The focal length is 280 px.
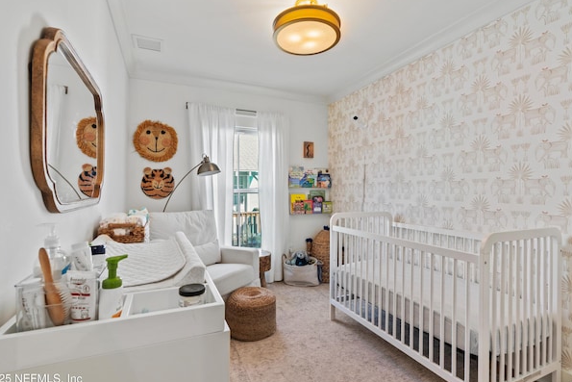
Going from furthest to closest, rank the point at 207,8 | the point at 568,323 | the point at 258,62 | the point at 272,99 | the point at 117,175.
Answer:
the point at 272,99 > the point at 258,62 > the point at 117,175 > the point at 207,8 > the point at 568,323

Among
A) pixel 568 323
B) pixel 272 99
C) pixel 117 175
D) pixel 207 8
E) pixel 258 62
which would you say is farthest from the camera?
pixel 272 99

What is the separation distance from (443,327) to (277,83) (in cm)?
294

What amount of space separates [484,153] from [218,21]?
2.21 m

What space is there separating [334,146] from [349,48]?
1454 mm

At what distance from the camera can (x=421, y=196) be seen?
101 inches

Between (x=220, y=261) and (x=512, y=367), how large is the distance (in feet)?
7.54

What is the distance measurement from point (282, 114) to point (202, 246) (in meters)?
1.97

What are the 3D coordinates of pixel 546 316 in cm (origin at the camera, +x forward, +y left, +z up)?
(162, -148, -71)

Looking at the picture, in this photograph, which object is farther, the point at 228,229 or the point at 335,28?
the point at 228,229

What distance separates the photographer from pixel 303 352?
2.03 meters

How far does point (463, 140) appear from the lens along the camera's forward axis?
221 cm

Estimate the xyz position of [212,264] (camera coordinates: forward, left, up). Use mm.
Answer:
(2739, 709, -707)

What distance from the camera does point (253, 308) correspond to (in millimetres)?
2173

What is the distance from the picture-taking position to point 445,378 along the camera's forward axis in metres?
1.56

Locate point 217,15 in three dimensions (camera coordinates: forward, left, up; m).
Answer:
(2.11, 0.51, 1.30)

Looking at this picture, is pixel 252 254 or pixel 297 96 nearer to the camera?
pixel 252 254

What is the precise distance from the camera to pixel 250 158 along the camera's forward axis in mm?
3632

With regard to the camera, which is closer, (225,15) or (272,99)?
(225,15)

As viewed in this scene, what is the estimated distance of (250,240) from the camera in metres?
3.60

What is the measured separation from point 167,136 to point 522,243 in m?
3.22

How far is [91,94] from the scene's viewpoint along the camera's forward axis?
140 cm

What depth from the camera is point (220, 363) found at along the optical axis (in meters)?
0.77
